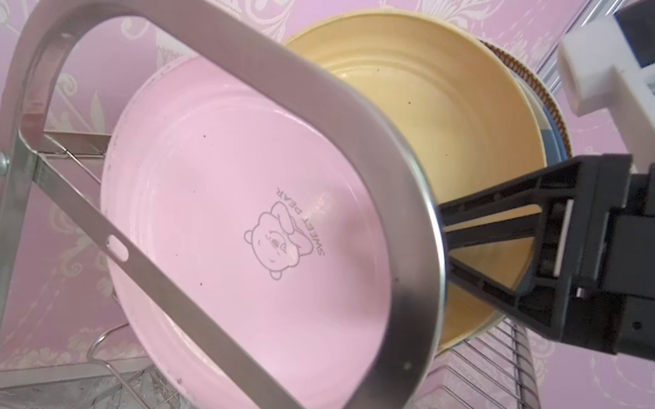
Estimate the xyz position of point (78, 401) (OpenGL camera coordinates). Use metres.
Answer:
(-0.284, -0.211, -0.416)

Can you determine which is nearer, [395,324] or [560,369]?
[395,324]

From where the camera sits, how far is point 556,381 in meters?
0.745

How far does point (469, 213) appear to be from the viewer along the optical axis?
0.210 m

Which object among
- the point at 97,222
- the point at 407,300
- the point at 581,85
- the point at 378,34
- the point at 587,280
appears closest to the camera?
the point at 407,300

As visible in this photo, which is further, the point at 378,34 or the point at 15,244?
the point at 378,34

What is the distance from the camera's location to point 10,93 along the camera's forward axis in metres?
0.137

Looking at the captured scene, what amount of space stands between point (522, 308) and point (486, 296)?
0.013 meters

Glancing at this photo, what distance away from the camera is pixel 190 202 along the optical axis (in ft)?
0.680

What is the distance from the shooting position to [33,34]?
0.426 ft

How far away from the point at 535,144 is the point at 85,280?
426 millimetres

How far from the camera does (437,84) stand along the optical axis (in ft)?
0.994

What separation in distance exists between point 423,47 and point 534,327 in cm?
18.0

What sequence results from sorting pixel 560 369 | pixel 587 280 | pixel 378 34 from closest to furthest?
1. pixel 587 280
2. pixel 378 34
3. pixel 560 369

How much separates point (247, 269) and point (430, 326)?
0.139 meters

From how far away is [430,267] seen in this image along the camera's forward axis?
99 mm

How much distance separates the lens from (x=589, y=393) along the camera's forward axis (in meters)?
0.718

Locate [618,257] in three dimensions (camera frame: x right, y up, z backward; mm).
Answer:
(101, -20, -175)

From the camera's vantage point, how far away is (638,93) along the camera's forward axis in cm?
21.6

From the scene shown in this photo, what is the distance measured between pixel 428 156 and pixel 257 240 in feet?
0.441

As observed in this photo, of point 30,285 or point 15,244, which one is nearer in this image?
point 15,244

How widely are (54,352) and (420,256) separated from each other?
51.4 cm

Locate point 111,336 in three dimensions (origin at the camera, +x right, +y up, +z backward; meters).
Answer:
(-0.278, -0.159, -0.489)
